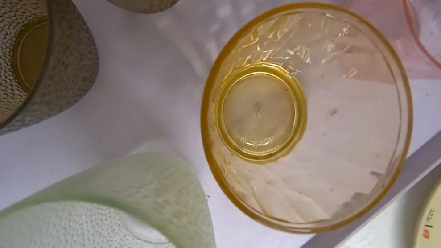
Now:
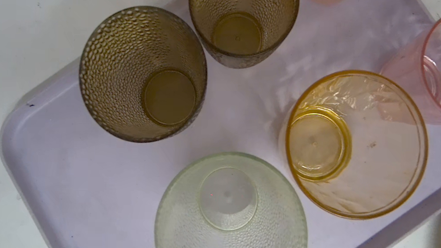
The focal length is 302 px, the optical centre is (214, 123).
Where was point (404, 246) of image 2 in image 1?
[370, 227]
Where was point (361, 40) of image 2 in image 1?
out of view
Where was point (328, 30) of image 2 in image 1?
out of view
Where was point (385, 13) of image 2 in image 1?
out of view
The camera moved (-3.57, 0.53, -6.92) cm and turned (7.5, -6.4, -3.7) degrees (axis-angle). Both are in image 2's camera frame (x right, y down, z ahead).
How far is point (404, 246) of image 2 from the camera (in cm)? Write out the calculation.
In image 1: (370, 227)
Lens distortion: small, but non-square pixels can throw off triangulation
Estimated depth ≈ 26.4 cm
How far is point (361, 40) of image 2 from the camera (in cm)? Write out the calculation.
In image 1: out of view, so can't triangulate
Estimated depth ≈ 27.3 cm
